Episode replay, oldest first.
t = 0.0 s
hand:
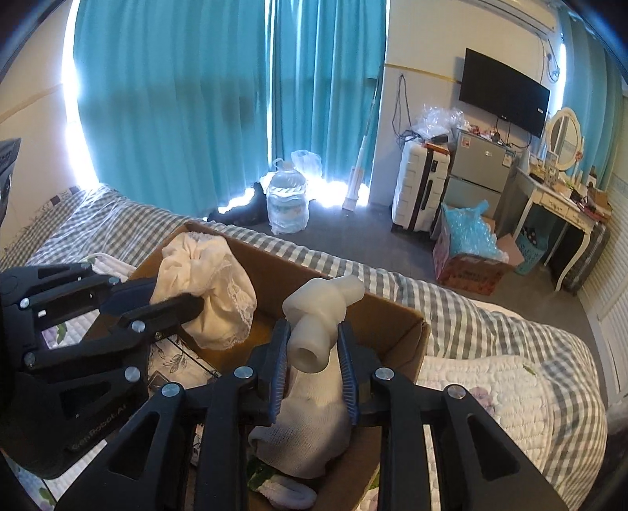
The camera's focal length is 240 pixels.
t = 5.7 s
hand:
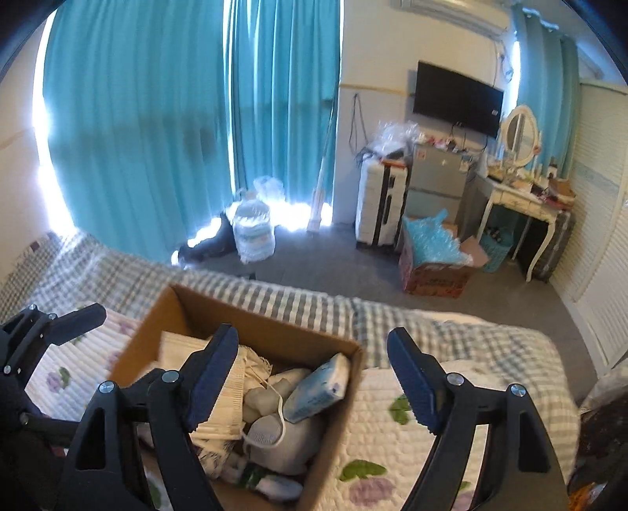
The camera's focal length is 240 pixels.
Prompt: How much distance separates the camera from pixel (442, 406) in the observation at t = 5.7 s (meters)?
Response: From where the picture was taken, pixel (442, 406) in the observation at t = 5.7 s is about 0.06 m away.

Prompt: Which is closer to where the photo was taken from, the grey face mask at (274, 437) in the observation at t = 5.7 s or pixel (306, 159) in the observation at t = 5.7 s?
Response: Measured from the camera, the closer of the grey face mask at (274, 437) in the observation at t = 5.7 s and pixel (306, 159) in the observation at t = 5.7 s is the grey face mask at (274, 437) in the observation at t = 5.7 s.

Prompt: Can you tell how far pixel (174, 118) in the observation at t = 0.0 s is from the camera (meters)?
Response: The estimated depth of pixel (174, 118) in the observation at t = 0.0 s from the camera is 0.95 m.

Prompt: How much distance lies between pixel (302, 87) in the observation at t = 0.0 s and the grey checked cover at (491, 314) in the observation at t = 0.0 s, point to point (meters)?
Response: A string stretched from pixel (302, 87) in the observation at t = 0.0 s to the grey checked cover at (491, 314) in the observation at t = 0.0 s would measure 1.97 m.

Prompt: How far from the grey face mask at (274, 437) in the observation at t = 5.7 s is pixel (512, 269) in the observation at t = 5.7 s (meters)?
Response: Going straight from pixel (512, 269) in the observation at t = 5.7 s to the grey face mask at (274, 437) in the observation at t = 5.7 s covers 2.23 m.

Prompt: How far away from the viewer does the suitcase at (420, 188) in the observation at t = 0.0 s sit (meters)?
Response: From the look of it, the suitcase at (420, 188) in the observation at t = 0.0 s is 1.33 m from the camera.

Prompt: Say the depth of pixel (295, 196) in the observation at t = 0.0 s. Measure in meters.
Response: The z-distance from the camera to pixel (295, 196) in the observation at t = 0.0 s is 1.39 m.

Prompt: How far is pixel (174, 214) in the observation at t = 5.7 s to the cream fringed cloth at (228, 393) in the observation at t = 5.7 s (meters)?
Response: The segment joining pixel (174, 214) in the observation at t = 5.7 s and the cream fringed cloth at (228, 393) in the observation at t = 5.7 s has a length of 1.51 m.

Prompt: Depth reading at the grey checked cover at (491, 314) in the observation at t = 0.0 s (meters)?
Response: The grey checked cover at (491, 314) in the observation at t = 0.0 s lies at roughly 0.29 m from the camera.

